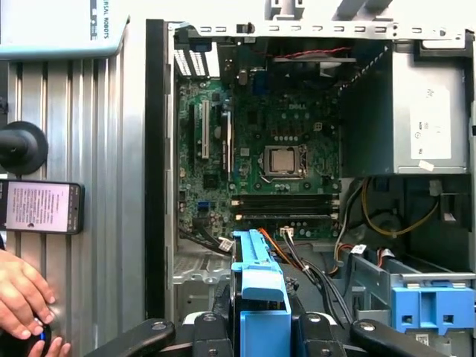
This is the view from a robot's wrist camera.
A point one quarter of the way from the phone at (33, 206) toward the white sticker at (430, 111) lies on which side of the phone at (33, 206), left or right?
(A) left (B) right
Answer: B
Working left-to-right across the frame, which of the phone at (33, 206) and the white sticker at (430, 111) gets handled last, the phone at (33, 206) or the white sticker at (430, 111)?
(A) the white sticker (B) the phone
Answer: A
